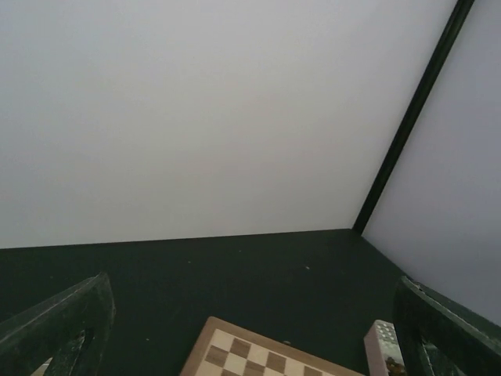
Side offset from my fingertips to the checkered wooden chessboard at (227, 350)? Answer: That's 1.7 inches left.
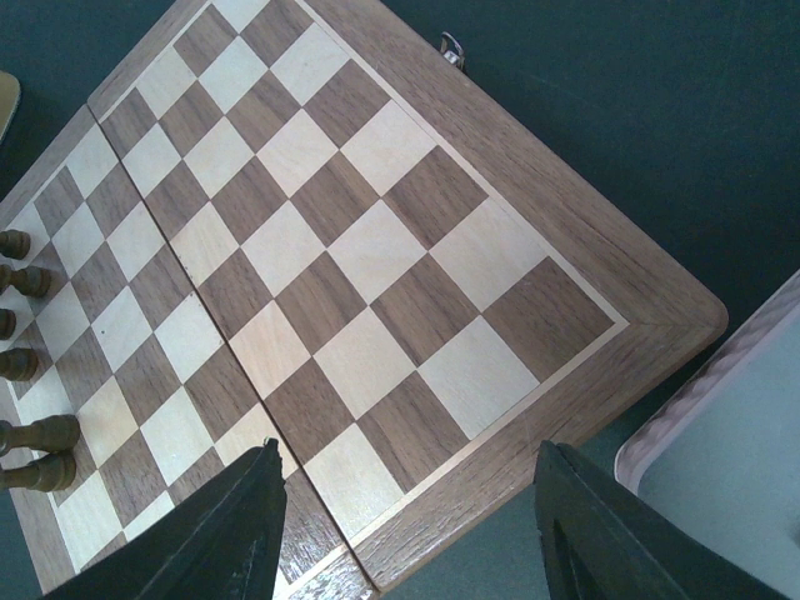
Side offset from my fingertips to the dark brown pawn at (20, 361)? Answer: That's 7.5 inches left.
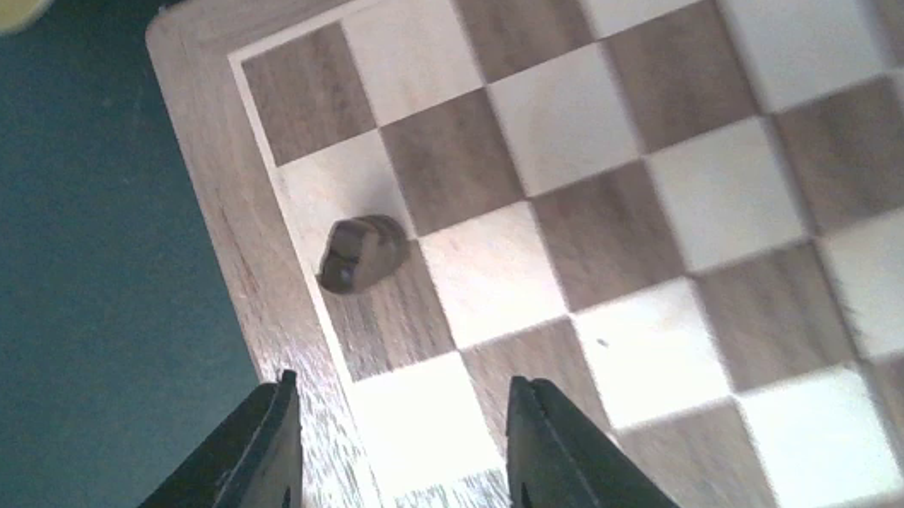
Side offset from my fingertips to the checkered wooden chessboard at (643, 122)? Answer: That's 2.3 inches right.
